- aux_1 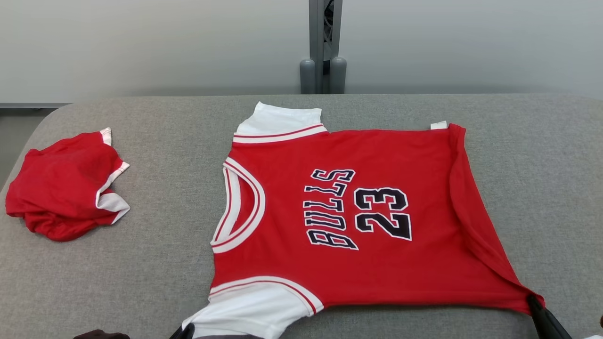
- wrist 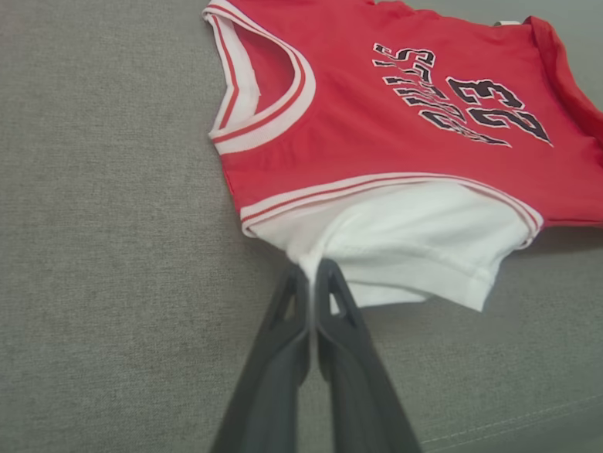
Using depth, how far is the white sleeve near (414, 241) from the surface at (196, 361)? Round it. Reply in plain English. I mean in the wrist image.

A string stretched from the white sleeve near (414, 241) to the surface at (196, 361) would measure 13cm.

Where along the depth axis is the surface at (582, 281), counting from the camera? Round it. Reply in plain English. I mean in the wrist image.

The distance between the lens and the surface at (582, 281) is 28cm.

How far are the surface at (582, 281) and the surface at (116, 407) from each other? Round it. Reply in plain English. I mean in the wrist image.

Measured point to point, the surface at (582, 281) and the surface at (116, 407) are 32cm apart.

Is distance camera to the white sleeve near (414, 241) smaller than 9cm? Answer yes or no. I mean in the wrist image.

no

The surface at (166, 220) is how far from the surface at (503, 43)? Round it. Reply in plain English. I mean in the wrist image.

The Euclidean distance from the surface at (503, 43) to the surface at (166, 220) measures 42cm.

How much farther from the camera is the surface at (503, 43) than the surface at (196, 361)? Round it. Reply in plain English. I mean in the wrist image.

The range offset of the surface at (503, 43) beyond the surface at (196, 361) is 23cm.

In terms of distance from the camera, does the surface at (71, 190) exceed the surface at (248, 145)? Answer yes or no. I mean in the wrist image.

no

